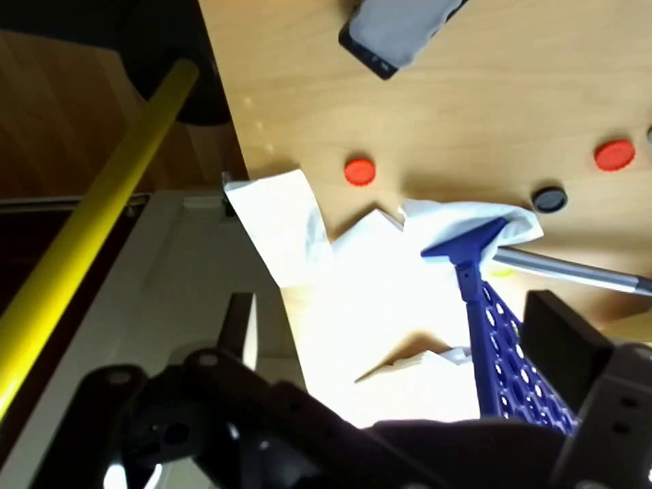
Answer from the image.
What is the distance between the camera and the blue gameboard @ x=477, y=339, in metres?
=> 0.488
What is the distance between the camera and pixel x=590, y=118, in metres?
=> 0.450
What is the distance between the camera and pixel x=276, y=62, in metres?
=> 0.432
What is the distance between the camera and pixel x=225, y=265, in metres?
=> 1.237
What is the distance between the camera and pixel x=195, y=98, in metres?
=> 1.203
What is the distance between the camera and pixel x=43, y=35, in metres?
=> 1.137
